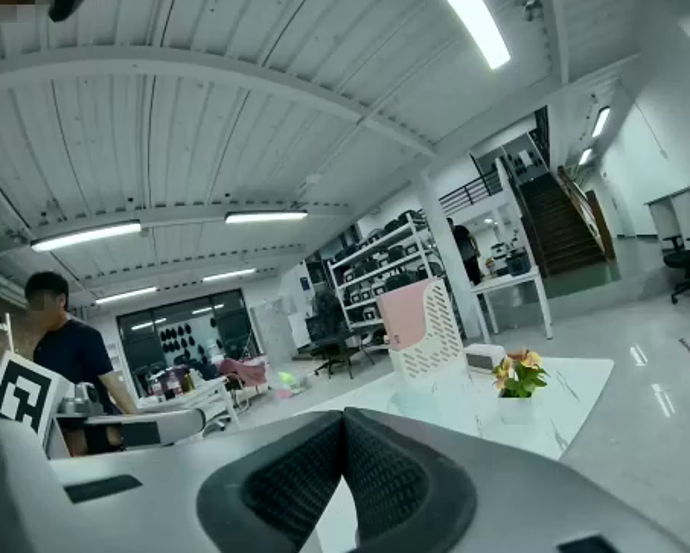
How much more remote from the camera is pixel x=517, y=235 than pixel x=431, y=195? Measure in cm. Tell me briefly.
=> I'd say 69 centimeters.
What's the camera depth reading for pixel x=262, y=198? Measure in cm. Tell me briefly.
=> Its depth is about 310 centimeters.
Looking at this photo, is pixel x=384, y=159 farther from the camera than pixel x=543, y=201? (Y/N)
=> N
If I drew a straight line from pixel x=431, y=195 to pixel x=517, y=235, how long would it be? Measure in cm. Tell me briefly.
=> Looks like 226 centimeters.
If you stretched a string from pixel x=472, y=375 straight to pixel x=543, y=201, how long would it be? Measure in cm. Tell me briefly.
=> ~498 centimeters
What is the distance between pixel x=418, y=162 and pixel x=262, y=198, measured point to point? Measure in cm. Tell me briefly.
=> That's roughly 236 centimeters.
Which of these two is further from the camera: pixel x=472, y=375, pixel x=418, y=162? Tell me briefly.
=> Farther: pixel x=418, y=162
